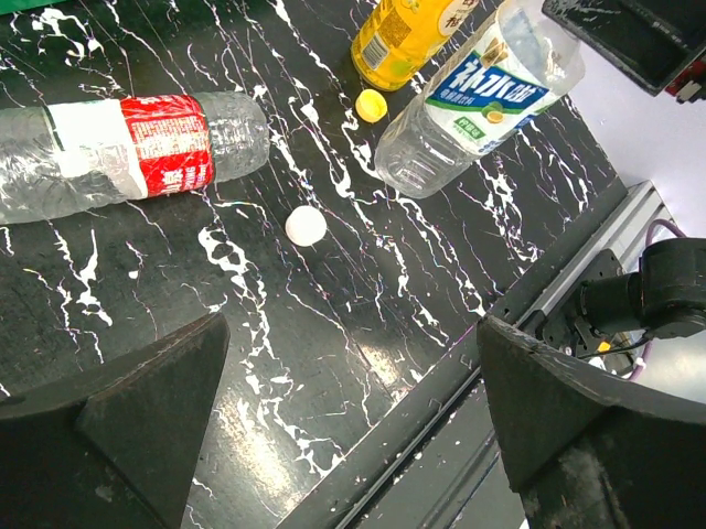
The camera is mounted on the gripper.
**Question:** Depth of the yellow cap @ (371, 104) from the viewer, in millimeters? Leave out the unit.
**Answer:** 420

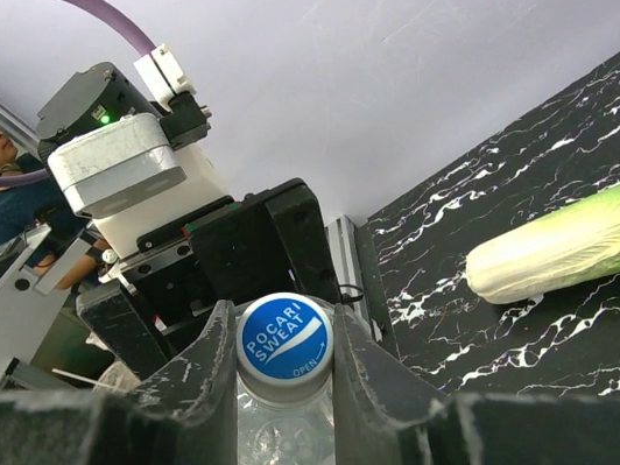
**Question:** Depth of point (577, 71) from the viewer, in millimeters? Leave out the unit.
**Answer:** 693

